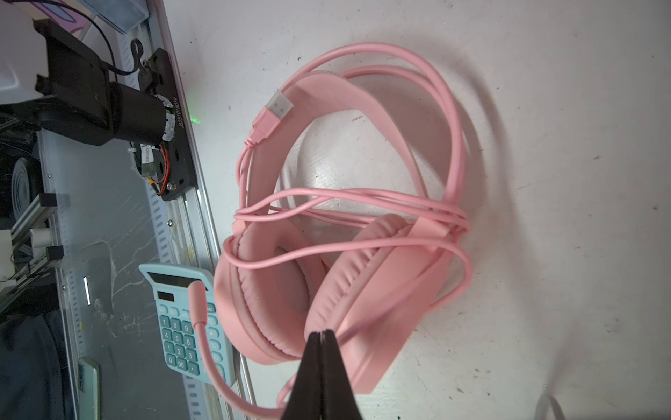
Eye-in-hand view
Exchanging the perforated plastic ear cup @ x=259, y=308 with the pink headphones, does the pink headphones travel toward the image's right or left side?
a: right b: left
b
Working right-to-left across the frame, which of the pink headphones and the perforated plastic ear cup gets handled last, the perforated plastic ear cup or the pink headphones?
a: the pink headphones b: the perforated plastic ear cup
b
